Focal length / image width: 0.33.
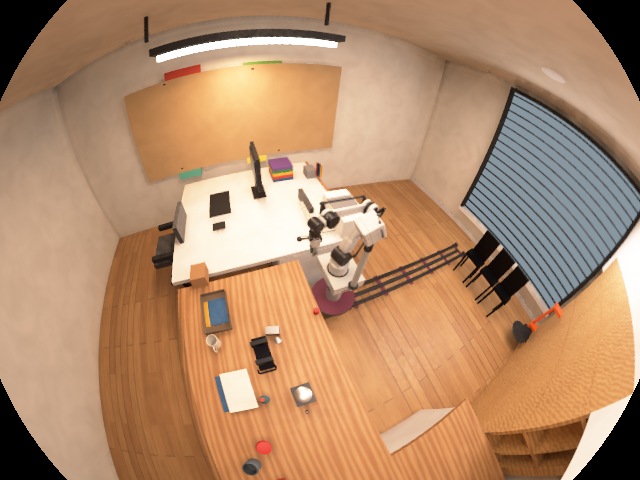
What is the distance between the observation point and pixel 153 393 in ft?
4.36

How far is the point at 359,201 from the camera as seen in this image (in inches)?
150.18

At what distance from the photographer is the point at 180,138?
217.9cm

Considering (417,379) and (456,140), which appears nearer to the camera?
(417,379)

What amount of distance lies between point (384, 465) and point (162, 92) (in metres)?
4.13

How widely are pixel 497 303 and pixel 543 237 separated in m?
1.33

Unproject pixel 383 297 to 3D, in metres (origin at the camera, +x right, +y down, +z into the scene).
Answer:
(0.799, 0.724, 2.497)

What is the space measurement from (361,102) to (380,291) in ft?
9.59

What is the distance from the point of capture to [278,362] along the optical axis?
4.043 ft

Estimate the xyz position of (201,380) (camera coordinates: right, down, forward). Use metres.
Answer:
(-0.809, 0.959, 1.049)

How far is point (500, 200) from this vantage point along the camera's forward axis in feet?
8.49

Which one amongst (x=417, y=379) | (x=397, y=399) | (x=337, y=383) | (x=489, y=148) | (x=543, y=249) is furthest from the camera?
(x=489, y=148)

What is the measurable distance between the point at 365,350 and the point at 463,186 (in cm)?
347.0

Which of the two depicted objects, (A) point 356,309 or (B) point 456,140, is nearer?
(A) point 356,309

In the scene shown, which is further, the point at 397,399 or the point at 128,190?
the point at 128,190

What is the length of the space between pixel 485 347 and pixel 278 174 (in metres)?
3.71

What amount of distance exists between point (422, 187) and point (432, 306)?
2.99m

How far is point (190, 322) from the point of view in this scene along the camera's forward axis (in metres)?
1.32

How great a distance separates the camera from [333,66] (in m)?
2.24

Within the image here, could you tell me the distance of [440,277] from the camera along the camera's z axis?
108.62 inches

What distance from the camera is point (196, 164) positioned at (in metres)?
2.56

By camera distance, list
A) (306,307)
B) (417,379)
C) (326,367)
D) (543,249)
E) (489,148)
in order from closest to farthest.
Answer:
(326,367) → (306,307) → (417,379) → (543,249) → (489,148)

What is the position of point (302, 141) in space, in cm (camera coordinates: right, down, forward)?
(-27.1, -152.7, 301.0)
